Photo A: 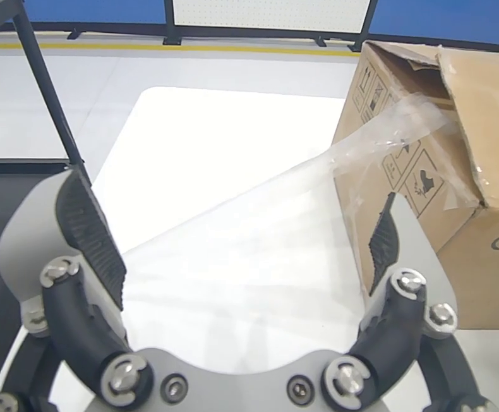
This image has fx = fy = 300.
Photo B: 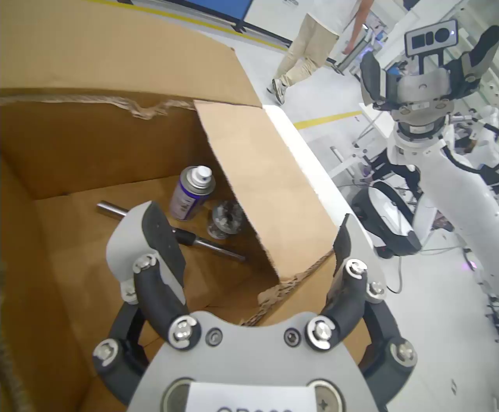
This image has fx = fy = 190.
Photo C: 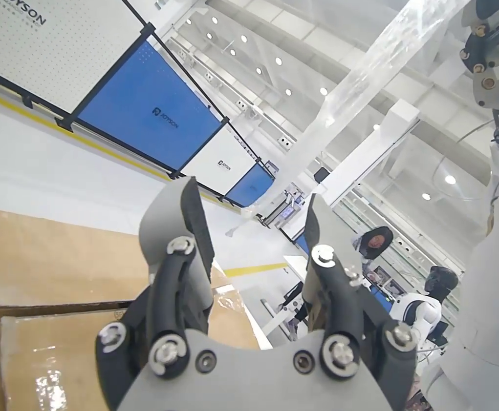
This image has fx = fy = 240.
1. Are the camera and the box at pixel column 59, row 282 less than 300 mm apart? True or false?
True.
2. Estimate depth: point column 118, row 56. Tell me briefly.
1829 mm, roughly.
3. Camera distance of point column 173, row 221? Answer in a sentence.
Point column 173, row 221 sits about 96 mm away.
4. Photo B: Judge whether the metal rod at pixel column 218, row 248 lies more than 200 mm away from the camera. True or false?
True.
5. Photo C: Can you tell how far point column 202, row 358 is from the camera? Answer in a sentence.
That's 62 mm.
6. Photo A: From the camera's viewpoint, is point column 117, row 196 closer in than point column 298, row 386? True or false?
False.
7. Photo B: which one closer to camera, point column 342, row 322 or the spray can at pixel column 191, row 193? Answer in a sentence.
Point column 342, row 322 is closest.
